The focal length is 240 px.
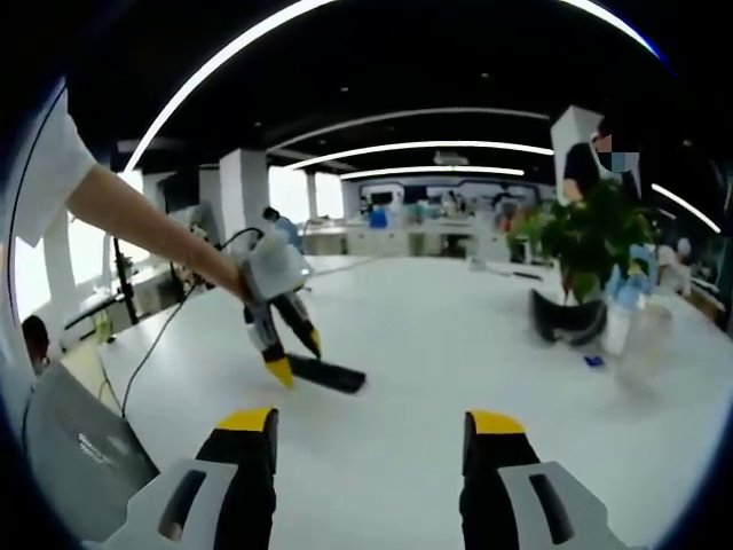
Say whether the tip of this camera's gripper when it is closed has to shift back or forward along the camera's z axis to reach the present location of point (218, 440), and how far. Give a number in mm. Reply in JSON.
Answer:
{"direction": "back", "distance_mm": 59}

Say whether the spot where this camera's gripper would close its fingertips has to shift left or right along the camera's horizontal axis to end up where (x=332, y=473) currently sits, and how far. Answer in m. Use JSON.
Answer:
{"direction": "left", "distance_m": 0.045}

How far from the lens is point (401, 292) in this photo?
67.0cm

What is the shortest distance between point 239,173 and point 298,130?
1062 mm

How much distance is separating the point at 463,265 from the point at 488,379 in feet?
2.34

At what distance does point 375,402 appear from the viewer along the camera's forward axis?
0.942 ft

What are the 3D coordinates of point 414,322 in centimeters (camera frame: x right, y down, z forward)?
(9.7, 5.7, 49.6)

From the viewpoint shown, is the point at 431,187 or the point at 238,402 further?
the point at 431,187

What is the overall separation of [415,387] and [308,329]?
176 millimetres

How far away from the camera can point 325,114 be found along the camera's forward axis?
241.4 centimetres

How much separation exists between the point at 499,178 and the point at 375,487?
16.978 feet

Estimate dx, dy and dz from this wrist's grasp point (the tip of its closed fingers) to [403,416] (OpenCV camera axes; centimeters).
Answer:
(3.2, 8.9, 13.3)

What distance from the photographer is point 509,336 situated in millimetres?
404

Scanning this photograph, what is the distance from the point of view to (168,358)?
372 millimetres

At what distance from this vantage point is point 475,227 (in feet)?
8.04

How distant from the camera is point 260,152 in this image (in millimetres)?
3104

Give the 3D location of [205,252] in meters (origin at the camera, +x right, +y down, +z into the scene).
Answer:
(-0.211, -0.056, 0.264)

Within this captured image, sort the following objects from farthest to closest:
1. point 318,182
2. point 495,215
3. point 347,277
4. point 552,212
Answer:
point 318,182, point 495,215, point 347,277, point 552,212

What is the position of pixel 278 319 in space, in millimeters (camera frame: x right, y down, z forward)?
(-208, 56, 544)

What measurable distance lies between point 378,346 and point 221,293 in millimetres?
660

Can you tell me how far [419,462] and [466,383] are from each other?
14.4cm

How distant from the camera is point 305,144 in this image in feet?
11.64

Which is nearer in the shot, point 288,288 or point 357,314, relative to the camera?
point 288,288

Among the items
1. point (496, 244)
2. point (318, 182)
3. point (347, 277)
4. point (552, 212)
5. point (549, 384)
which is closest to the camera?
point (549, 384)

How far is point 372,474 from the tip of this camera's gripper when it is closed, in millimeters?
132

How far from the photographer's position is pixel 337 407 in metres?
0.28
